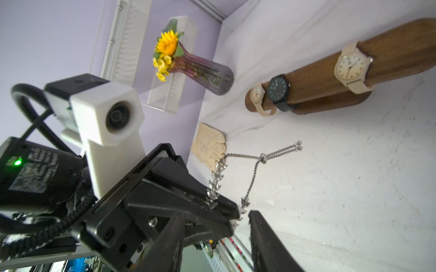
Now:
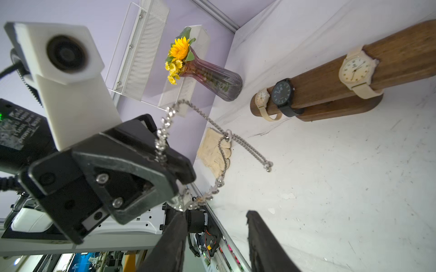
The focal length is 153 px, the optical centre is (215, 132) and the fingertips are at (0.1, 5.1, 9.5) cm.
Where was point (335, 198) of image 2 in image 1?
[330, 187]
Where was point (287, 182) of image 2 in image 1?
[284, 174]
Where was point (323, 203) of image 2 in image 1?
[319, 192]
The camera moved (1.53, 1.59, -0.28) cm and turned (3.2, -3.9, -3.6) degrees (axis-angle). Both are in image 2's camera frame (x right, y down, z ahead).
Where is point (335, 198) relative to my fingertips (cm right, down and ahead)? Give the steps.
Match in image 1: (330, 187)
Lens distortion: small
Without the rotation = (330, 187) rotated by (-3.2, 3.9, 3.6) degrees = (346, 208)
Shift in x = 346 - 335 = 11 px
Pixels from centre = 346 - 215 = 131 px
Depth = (focal length * move right - pixels from centre * move ahead) / shift = (153 * 1.53 - 131 * (-0.28)) / 11 = (234.09 - (-36.68)) / 11 = 270.77 / 11 = 24.6 cm
Right of the camera ~ 19.3 cm
Down from the camera ~ 9.9 cm
Offset = (right, down, depth) - fingertips = (19.3, 9.9, 24.6) - (0.1, 5.1, 9.5) = (19.2, 4.8, 15.1) cm
Would closing now pinch that exact spot? no
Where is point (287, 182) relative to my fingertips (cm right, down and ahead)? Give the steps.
Match in image 1: (284, 174)
Lens distortion: small
Without the rotation = (284, 174) rotated by (-3.2, 3.9, 3.6) degrees = (295, 190)
Shift in x = 295 - 287 = 8 px, too small to triangulate
Depth by eye ~ 31.0 cm
Right of the camera ~ 14.6 cm
Down from the camera ~ 9.4 cm
Offset = (right, down, depth) - fingertips = (14.6, 9.4, 31.0) - (0.1, 5.1, 9.5) = (14.5, 4.3, 21.5) cm
Would closing now pinch that exact spot? no
